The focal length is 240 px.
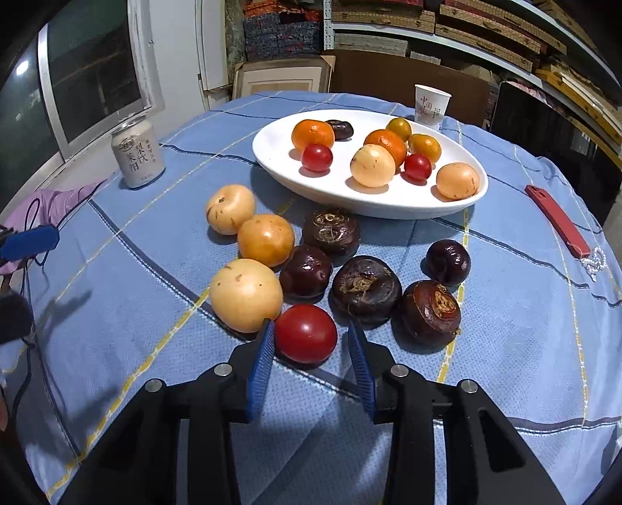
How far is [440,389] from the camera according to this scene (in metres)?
0.070

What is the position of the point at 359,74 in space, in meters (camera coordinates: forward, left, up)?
(0.938, -0.242, 0.995)

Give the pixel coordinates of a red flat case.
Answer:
(558, 222)

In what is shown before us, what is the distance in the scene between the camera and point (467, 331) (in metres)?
0.129

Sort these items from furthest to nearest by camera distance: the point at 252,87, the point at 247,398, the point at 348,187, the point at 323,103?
the point at 252,87 > the point at 323,103 > the point at 348,187 > the point at 247,398

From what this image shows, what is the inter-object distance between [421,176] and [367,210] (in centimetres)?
9.7

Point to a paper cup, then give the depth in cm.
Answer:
(430, 106), 33.0 cm

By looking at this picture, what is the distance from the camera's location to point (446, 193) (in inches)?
7.51

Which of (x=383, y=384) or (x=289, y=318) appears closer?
(x=383, y=384)

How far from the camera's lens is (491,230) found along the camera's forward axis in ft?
0.621

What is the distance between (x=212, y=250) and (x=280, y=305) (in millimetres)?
86

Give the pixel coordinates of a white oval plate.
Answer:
[280, 167]

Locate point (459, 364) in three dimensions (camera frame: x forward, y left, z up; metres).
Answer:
(0.116, -0.089, -0.061)

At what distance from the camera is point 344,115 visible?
11.90 inches

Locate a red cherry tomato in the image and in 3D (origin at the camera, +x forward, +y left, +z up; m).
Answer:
(306,333), at (0.110, 0.003, -0.032)

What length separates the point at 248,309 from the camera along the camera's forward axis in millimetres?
115

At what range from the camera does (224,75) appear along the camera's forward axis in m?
1.105

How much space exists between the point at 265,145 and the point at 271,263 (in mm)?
149

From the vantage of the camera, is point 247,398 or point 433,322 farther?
point 433,322

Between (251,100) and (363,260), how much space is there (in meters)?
0.571

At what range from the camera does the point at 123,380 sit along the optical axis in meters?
0.106
